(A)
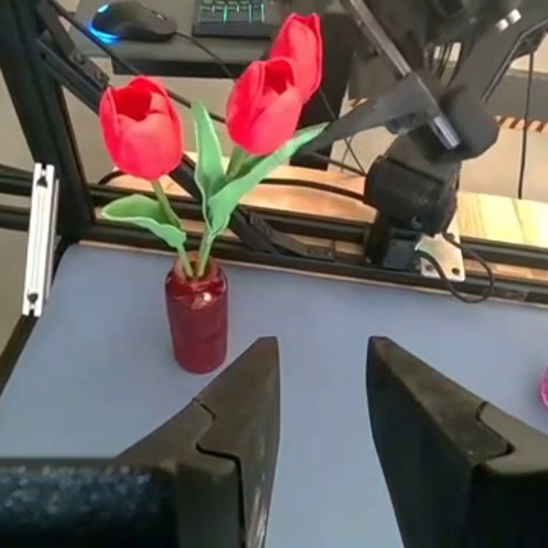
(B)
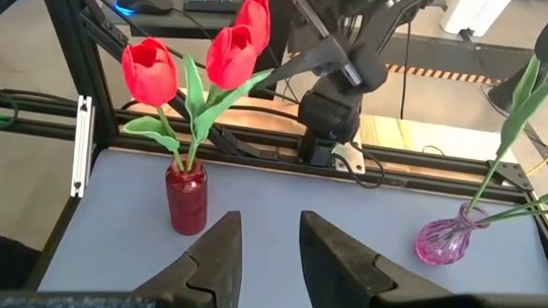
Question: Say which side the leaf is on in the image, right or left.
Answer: Left.

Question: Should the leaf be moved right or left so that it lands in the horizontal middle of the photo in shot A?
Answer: Right.

